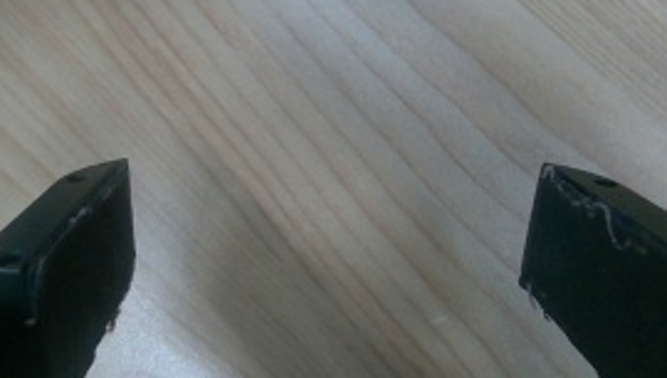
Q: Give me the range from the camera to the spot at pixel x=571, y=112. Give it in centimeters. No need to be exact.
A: 13
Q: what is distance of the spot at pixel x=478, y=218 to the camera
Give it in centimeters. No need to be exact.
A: 13
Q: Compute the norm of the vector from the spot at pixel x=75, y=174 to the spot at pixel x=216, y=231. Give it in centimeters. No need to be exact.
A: 4
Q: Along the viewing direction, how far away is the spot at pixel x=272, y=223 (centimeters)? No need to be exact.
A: 13
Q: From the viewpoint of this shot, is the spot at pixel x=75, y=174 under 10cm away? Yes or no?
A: yes
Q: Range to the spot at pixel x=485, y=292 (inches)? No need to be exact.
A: 5
